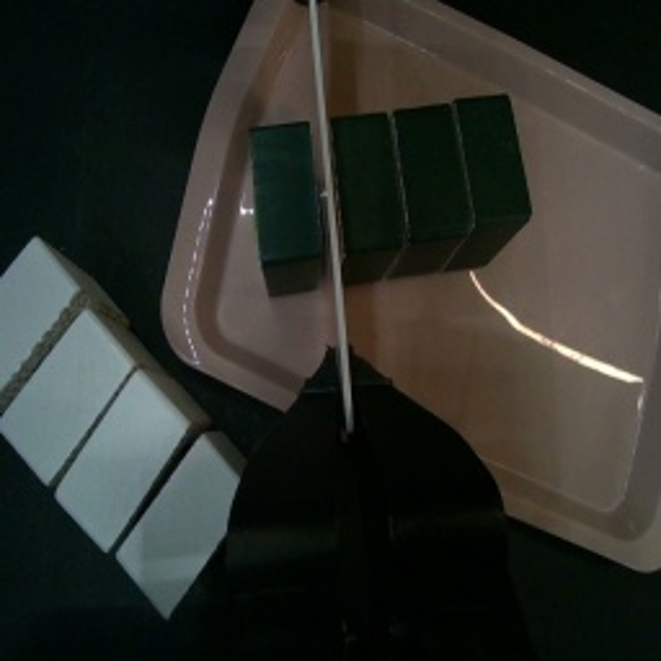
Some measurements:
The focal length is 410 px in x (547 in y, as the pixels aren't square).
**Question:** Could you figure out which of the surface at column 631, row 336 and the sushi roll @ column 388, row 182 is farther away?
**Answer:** It's the surface at column 631, row 336.

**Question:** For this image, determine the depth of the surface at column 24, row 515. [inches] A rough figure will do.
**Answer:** Depth: 6 inches.

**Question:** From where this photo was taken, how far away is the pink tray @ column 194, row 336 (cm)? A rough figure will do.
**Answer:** That's 15 centimetres.

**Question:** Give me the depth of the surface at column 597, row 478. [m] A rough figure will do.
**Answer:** Roughly 0.17 metres from the viewpoint.

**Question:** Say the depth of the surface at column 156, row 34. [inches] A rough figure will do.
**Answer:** 7 inches from the camera.

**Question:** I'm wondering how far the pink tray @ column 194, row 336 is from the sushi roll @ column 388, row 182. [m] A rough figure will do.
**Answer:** I get 0.08 metres.

